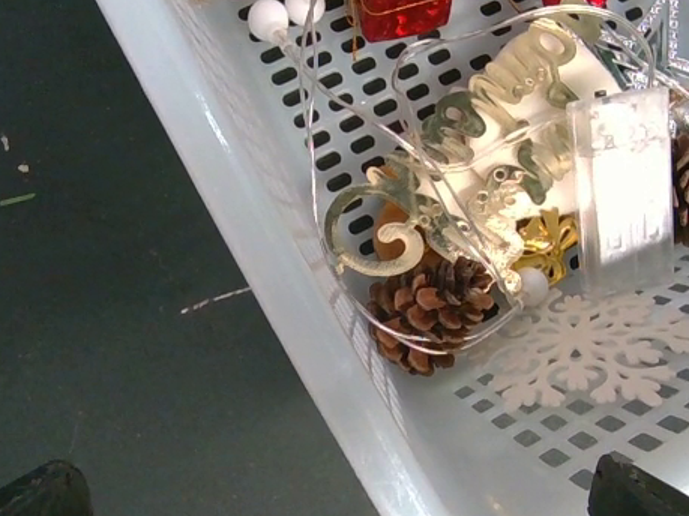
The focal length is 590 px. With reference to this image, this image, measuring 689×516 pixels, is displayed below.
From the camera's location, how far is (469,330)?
21.0 cm

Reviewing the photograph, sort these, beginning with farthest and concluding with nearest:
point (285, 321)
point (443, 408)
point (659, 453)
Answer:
point (443, 408), point (659, 453), point (285, 321)

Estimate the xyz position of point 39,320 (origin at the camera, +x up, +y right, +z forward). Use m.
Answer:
(-0.023, -0.114, 0.218)

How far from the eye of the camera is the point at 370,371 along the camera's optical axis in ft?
0.513

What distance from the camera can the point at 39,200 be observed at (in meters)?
0.222

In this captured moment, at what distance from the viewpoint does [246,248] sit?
0.433 ft

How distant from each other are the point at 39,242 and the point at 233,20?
0.113 metres

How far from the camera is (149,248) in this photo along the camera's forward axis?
228 millimetres

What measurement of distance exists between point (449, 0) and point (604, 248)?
0.111 metres

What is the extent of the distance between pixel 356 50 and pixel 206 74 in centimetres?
11.3

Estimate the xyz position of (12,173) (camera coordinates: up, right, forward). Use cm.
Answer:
(3.2, -12.5, 22.1)

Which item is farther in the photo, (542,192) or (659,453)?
(542,192)

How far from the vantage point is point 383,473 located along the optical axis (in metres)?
0.133

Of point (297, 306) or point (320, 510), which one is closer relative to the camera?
point (297, 306)

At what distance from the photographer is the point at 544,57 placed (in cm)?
23.3

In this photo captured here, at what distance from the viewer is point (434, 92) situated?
25.0cm

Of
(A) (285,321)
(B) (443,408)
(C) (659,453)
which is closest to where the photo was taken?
(A) (285,321)

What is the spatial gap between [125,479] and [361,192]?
14.1 centimetres

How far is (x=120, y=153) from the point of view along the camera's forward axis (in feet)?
0.751

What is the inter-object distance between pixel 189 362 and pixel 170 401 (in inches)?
0.65

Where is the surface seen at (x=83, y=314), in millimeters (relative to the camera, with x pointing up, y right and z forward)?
(-21, -99, 221)

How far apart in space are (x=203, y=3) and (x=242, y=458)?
0.168 metres

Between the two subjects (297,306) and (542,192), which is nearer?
(297,306)
